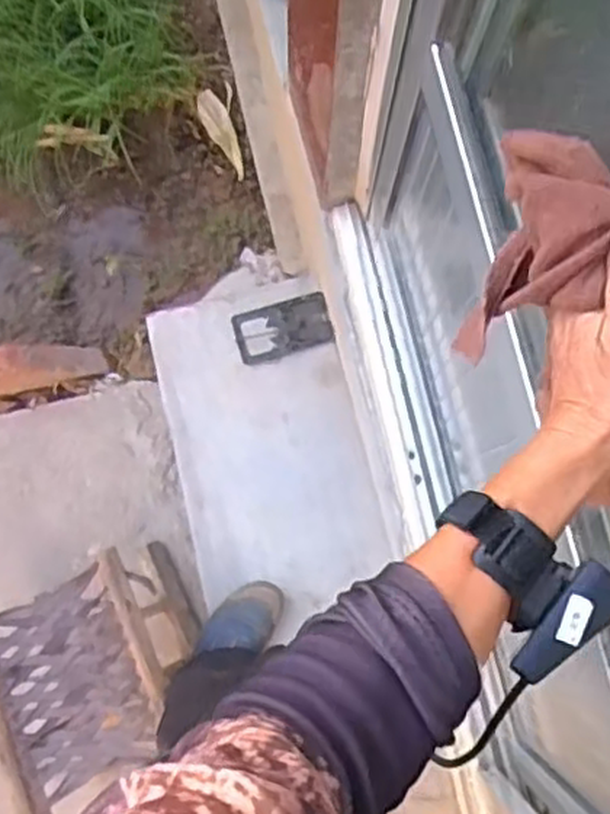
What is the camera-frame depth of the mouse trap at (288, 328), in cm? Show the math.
Opposite edges: (235, 342), (328, 315)
Real size across the line of sight ≈ 16.0 cm
Apparent size = √((328 - 235)² + (342 - 315)²) = 97 px
Focal length ≈ 830 px
Distance = focal length × real size / apparent size = 830 × 16.0 / 97 = 136.9 cm
